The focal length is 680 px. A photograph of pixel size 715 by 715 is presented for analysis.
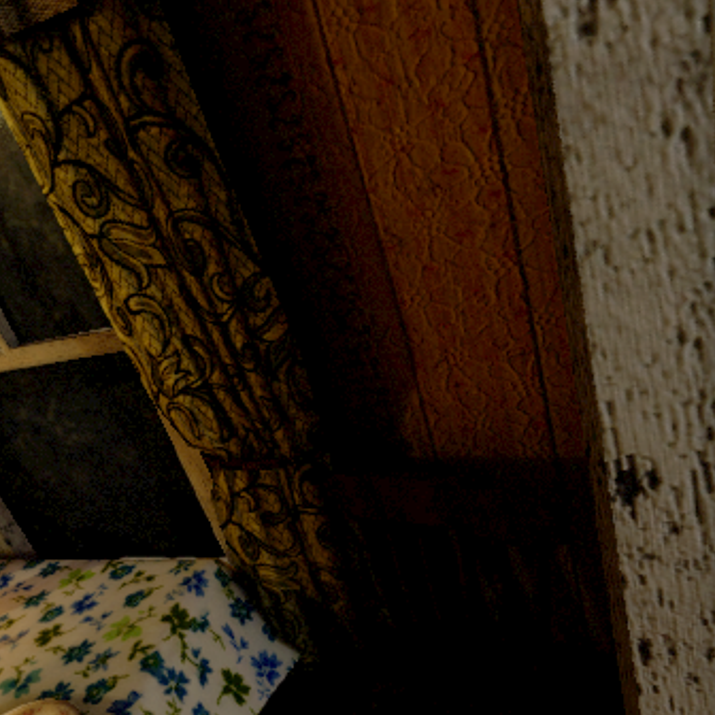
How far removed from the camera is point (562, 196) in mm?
809

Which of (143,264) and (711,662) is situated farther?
(143,264)

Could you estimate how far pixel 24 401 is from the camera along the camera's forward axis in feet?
6.69

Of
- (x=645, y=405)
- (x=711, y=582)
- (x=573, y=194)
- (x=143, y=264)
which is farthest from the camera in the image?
(x=143, y=264)

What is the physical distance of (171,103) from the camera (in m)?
1.26

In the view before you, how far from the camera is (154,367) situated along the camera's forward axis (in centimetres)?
151

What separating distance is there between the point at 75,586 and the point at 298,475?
2.55 ft

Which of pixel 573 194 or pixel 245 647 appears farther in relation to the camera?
pixel 245 647

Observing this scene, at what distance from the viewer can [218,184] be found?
1.31 m

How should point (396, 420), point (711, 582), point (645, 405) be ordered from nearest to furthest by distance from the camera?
point (645, 405) < point (711, 582) < point (396, 420)

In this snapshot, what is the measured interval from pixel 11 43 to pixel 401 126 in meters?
0.69

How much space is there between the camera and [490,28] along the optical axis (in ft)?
3.89

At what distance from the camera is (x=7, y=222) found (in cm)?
178

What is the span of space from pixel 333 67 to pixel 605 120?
2.54ft

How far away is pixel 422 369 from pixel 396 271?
0.22 meters

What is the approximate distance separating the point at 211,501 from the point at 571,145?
1.30 m

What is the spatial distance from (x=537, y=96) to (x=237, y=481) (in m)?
1.12

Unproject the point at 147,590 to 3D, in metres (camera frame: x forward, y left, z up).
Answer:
(1.70, 0.53, -0.60)

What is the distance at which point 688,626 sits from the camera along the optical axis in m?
0.82

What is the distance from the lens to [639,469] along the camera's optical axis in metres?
0.75

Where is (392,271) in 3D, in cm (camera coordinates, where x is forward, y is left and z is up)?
(142, -7, 17)

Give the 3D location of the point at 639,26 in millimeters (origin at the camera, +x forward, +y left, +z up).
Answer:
(596, -236, 270)

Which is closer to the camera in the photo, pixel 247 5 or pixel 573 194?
pixel 573 194
